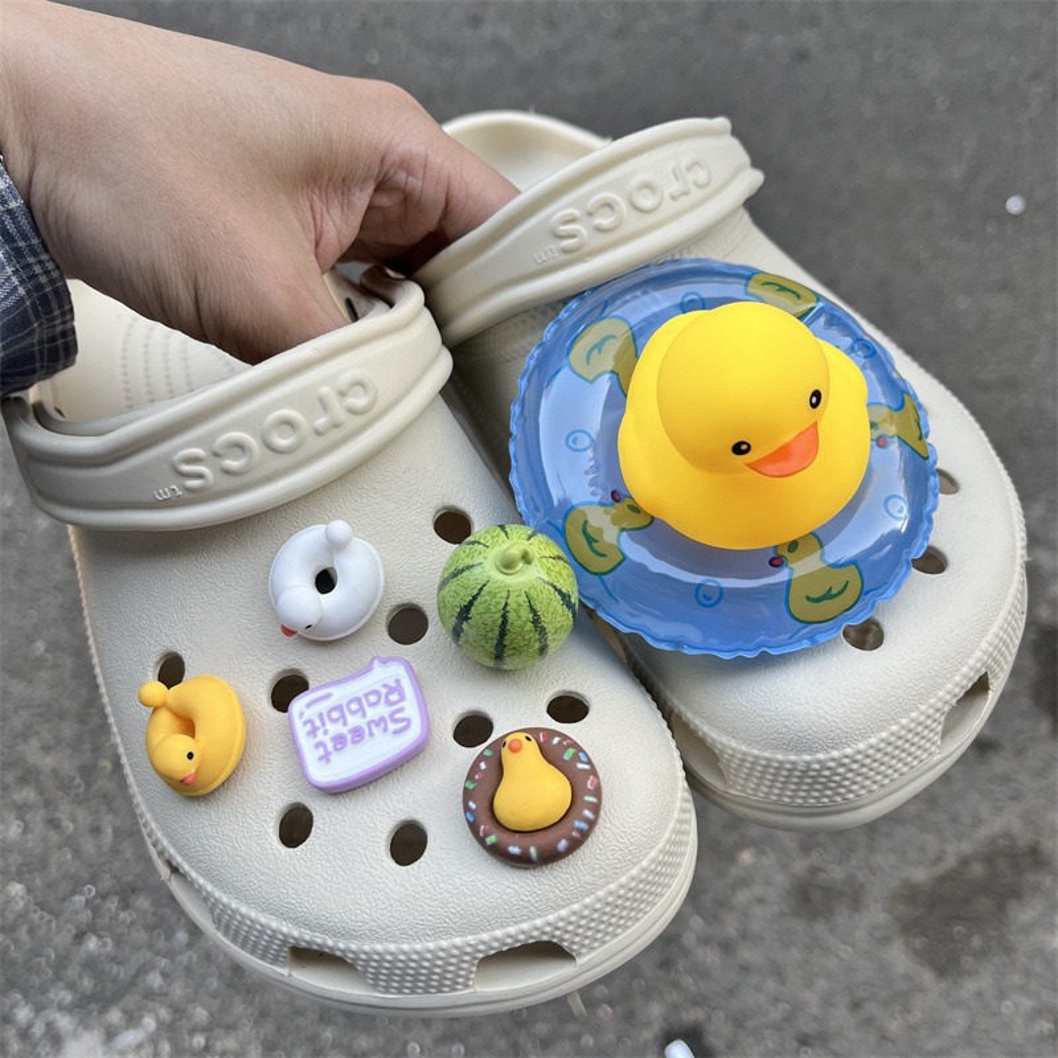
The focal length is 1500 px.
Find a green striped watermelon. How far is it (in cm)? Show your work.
Position in the image: (508, 597)
Edge pixels: (499, 525), (516, 668)
Size in pixels = √((516 − 499)² + (668 − 525)²) = 144 px
Physical size ≈ 3.3 cm
Depth = focal length × physical size / size in pixels = 1500 × 3.3 / 144 = 34.4 cm
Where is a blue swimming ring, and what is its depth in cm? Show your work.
Position in the image: (665, 557)
Edge pixels: (523, 374), (899, 585)
Size in pixels = √((899 − 523)² + (585 − 374)²) = 431 px
Physical size ≈ 10.9 cm
Depth = focal length × physical size / size in pixels = 1500 × 10.9 / 431 = 37.9 cm
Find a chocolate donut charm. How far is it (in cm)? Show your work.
Position in the image: (532, 796)
Edge pixels: (483, 848), (579, 746)
Size in pixels = √((579 − 483)² + (848 − 746)²) = 140 px
Physical size ≈ 3.2 cm
Depth = focal length × physical size / size in pixels = 1500 × 3.2 / 140 = 34.3 cm
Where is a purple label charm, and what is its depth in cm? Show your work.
Position in the image: (360, 725)
Edge pixels: (302, 762), (418, 688)
Size in pixels = √((418 − 302)² + (762 − 688)²) = 138 px
Physical size ≈ 3.3 cm
Depth = focal length × physical size / size in pixels = 1500 × 3.3 / 138 = 35.9 cm
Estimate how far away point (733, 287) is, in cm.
40.0
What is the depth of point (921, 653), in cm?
36.7
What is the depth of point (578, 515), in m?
0.380
